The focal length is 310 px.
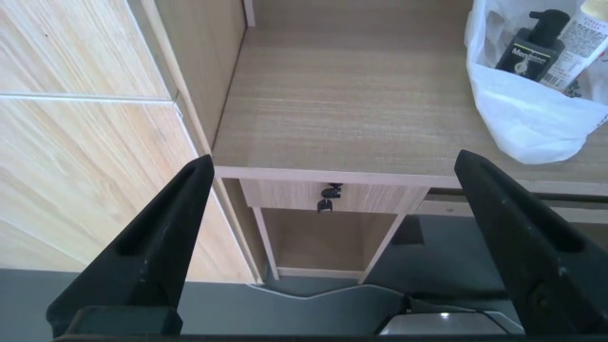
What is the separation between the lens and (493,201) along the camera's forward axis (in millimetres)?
104

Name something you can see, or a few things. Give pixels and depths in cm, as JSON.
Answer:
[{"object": "bag", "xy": [532, 123], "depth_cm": 38.9}]

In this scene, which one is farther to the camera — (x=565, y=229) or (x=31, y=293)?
(x=31, y=293)

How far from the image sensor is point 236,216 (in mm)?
580

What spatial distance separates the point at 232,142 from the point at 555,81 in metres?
0.500

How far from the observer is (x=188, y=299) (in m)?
0.995

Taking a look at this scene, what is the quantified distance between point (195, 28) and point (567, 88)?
54.1 centimetres

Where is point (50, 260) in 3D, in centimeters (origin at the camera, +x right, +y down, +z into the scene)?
(-76.5, 25.2, 93.6)

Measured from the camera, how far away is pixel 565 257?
0.077 metres

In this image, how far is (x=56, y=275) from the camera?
1084 millimetres

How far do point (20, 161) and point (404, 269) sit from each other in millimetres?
1017

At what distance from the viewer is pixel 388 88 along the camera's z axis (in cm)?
49.8

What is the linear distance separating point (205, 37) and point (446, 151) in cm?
34.8

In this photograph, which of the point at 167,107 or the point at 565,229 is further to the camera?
the point at 167,107

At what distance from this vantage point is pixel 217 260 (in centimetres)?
79.8

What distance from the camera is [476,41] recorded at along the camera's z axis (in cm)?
40.6

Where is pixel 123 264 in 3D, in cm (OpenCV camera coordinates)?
(-4.5, 2.2, 7.7)

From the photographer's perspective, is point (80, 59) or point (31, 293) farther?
point (31, 293)
